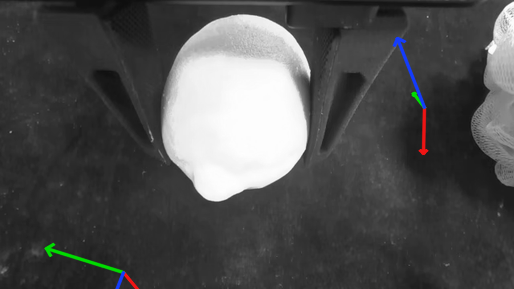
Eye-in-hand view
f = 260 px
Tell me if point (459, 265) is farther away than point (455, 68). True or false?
False.

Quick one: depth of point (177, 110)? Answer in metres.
The depth is 0.101 m.

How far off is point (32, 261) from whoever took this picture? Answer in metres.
Point (32, 261) sits about 0.106 m away.

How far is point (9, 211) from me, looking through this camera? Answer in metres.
Depth: 0.113 m.

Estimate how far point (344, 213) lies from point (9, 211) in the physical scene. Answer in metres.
roughly 0.150 m

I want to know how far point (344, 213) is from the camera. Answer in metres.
Approximately 0.125 m.

